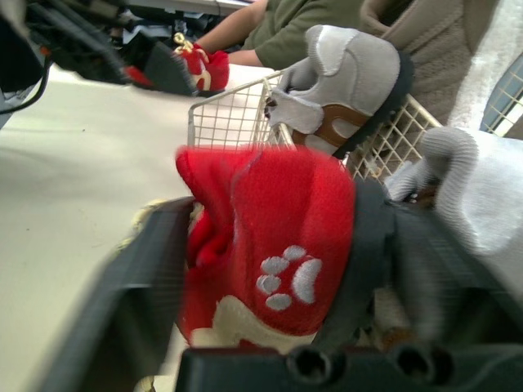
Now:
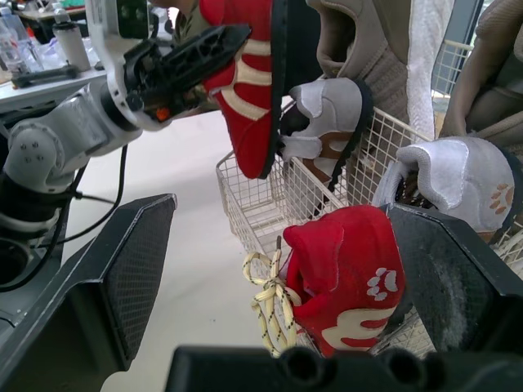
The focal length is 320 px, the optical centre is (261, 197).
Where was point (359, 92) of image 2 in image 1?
[398, 64]
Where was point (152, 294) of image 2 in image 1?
on the gripper
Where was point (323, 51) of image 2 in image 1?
[370, 5]
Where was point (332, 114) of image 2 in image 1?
[350, 80]
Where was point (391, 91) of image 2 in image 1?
[439, 85]
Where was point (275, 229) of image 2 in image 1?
hidden
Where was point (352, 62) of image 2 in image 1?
[404, 25]
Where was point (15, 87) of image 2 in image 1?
out of view
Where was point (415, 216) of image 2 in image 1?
on the gripper
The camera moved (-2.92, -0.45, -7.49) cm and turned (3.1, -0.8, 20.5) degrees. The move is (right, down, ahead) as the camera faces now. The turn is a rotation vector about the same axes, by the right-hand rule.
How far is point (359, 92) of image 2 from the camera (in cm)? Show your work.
Same point in image 1: (398, 64)
Lens distortion: small
With the camera's turn undone = (398, 64) rotated by (-3.1, 0.8, -20.5) degrees = (349, 44)
Shift in y = 44 - 92 = -48 px
Pixels from centre = 44 - 197 = -153 px
Depth = (focal length * move down - pixels from centre * move ahead) / shift = (320 * (-0.45) - (-153) * (-7.49)) / (-48) = (-144 - 1145.97) / (-48) = -1289.97 / (-48) = 26.9 cm
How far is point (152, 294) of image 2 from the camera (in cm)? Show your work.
Same point in image 1: it moves with the camera, so can't triangulate
Depth ≈ 8.2 cm
